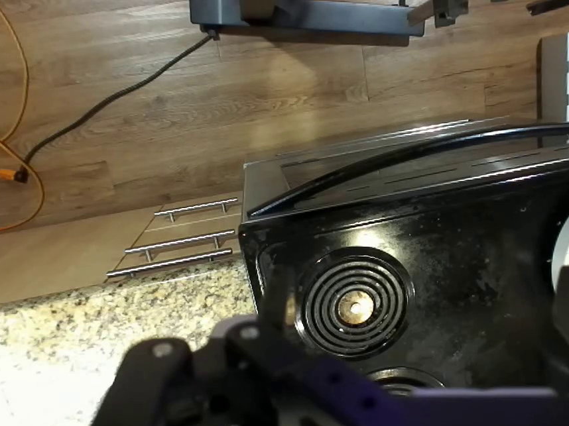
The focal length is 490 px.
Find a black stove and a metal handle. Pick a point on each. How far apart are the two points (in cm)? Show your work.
Black stove: pixel (412, 242), depth ≈ 72.4 cm
Metal handle: pixel (156, 266), depth ≈ 75.7 cm
Offset across the image ≈ 39.5 cm
Depth offset = 75.7 - 72.4 = 3.3 cm
Total distance = √(offset across the image² + depth offset²) = √(39.5² + 3.3²) = 39.6 cm
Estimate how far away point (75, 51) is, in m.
1.327
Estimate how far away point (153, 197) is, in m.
1.474
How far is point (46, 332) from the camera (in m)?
0.714
